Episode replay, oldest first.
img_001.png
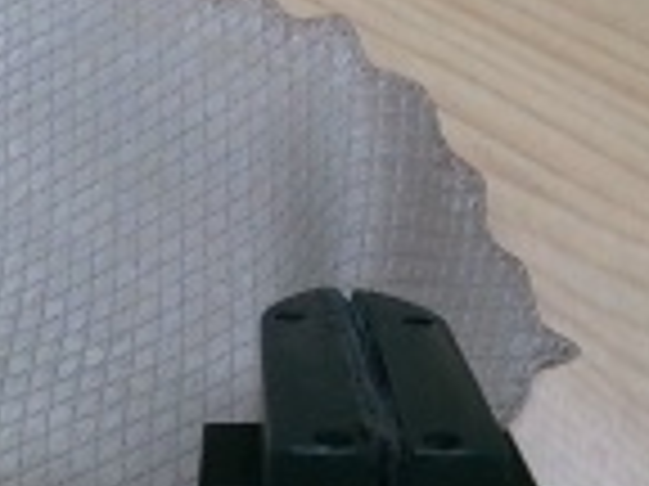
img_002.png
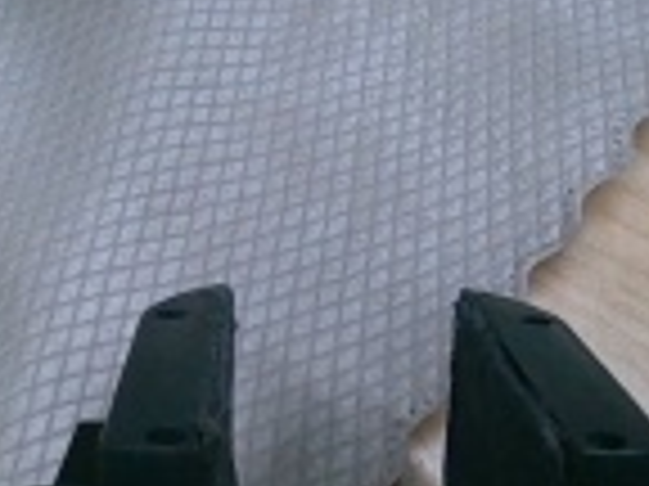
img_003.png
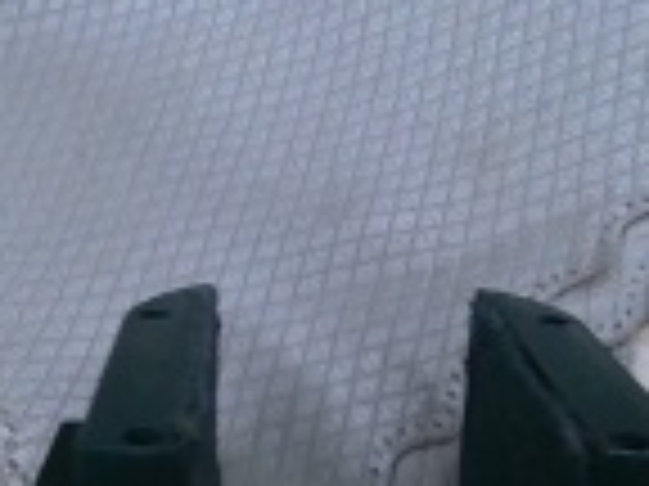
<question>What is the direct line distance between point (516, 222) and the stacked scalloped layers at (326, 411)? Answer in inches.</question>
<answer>Roughly 1.2 inches in a straight line.</answer>
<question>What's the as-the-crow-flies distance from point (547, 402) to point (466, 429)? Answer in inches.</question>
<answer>Roughly 0.7 inches.</answer>
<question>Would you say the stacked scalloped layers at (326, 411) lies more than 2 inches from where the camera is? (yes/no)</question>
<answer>yes</answer>
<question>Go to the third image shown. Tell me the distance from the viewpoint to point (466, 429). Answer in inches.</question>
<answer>Maybe 3.6 inches.</answer>
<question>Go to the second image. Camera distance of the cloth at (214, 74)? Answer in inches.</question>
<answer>5.3 inches.</answer>
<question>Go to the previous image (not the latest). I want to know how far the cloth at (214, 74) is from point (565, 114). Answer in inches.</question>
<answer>roughly 2.0 inches</answer>
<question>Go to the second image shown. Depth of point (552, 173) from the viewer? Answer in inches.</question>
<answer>About 5.5 inches.</answer>
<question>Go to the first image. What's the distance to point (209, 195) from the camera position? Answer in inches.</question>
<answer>Depth: 4.4 inches.</answer>
